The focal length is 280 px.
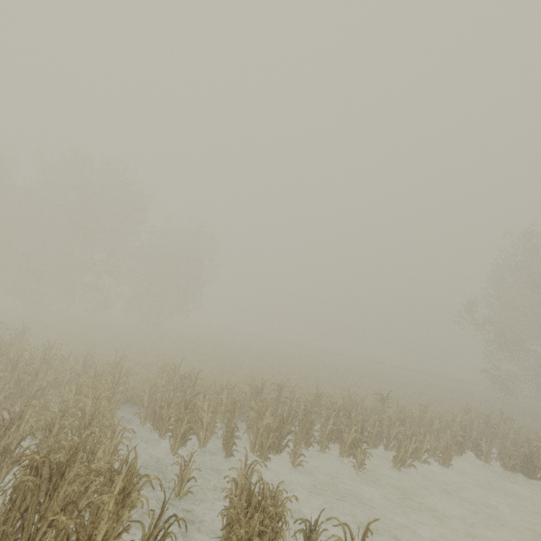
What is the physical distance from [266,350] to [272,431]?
27.5 m

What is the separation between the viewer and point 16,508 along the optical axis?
436 cm

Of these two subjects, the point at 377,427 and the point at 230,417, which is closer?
the point at 230,417

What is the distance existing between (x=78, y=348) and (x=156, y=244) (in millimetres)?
21485

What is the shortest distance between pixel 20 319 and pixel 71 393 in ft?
69.0

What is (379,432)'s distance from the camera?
483 inches

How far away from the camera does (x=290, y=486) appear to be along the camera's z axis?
8759 mm

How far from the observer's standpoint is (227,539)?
4.96 metres

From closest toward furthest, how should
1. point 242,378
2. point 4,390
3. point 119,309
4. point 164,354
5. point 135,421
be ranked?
point 4,390 < point 135,421 < point 242,378 < point 164,354 < point 119,309

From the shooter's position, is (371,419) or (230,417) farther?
(371,419)

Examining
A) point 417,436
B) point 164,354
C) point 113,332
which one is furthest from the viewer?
point 113,332

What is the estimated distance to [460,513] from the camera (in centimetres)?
953

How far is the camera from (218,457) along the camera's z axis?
9.33 metres

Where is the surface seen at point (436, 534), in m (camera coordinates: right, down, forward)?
(4.84, 7.71, 8.19)

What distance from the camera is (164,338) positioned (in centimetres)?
2939

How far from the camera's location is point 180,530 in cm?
621

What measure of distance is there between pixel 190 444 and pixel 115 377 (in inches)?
143

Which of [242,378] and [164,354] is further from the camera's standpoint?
[164,354]
